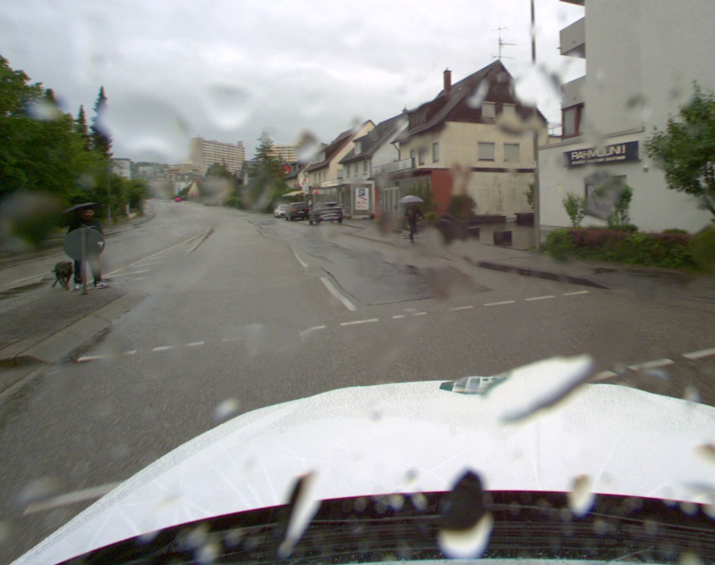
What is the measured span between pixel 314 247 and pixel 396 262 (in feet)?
20.7

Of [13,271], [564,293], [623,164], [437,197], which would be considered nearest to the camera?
[564,293]

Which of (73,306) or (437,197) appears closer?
(73,306)

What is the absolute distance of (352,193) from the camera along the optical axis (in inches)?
1852

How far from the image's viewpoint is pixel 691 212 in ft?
39.5

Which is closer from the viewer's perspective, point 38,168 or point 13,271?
point 13,271

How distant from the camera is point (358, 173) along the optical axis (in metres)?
49.7

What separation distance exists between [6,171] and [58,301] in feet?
73.5

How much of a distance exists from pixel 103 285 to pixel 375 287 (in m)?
6.24

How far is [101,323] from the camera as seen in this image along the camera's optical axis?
26.2 ft

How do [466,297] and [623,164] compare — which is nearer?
[466,297]

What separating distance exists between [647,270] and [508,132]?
23.6 metres

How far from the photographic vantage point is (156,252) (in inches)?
836

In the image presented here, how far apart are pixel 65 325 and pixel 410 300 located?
14.8 ft

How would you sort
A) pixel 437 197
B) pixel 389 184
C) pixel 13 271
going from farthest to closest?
pixel 389 184
pixel 437 197
pixel 13 271

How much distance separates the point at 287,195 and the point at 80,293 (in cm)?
6631

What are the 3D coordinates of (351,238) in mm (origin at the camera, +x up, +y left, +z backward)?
(1946, 132, -22346)

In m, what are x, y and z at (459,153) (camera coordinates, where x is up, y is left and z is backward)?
(7.92, -6.42, -29.30)

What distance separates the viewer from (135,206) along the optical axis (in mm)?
79046

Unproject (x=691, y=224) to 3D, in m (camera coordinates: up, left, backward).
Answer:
(1.44, -9.53, -12.10)

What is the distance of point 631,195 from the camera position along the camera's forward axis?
40.0 ft

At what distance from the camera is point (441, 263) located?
12.2 meters

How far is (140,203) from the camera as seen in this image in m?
81.8
